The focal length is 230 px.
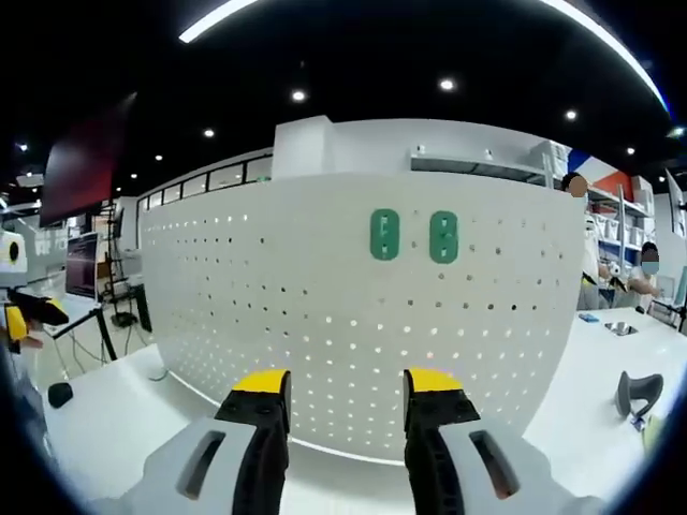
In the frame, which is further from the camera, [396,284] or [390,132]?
[390,132]

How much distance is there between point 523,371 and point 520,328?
5.7 centimetres

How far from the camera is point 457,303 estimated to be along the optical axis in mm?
183

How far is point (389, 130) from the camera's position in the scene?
2.410 m

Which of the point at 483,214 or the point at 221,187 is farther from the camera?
the point at 221,187

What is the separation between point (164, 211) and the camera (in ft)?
0.943

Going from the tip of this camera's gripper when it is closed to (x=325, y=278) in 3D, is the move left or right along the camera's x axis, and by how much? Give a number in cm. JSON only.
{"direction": "left", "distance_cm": 3.2}

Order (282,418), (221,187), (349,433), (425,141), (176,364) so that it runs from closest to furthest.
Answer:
(282,418), (349,433), (176,364), (425,141), (221,187)

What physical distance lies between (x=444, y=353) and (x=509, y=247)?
11.6 cm

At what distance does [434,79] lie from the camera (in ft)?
5.827

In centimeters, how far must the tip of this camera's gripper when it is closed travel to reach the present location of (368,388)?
12.2

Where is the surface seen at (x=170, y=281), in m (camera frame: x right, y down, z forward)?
(-0.305, 0.028, 0.304)

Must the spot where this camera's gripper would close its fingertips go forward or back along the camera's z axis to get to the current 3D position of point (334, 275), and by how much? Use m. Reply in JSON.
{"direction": "forward", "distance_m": 0.085}

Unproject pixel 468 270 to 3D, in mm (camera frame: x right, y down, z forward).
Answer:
(105, 5, 177)

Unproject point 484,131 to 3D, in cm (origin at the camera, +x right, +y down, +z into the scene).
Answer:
(172.3, -168.4, 208.8)

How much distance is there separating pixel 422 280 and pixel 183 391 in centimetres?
50.1

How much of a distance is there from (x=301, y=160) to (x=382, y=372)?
8.855 feet

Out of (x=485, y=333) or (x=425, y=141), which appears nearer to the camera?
(x=485, y=333)

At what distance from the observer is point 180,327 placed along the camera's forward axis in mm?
312

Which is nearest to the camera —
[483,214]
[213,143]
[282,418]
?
[282,418]

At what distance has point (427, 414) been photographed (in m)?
0.063

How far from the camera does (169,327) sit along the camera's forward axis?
330 millimetres

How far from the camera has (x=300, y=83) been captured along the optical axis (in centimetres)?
208.6

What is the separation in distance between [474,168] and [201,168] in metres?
4.903

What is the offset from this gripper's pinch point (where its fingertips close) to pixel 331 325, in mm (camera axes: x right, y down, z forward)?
(-27, 5, 94)

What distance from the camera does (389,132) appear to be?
2.412 metres

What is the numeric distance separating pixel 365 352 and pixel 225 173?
4511 millimetres
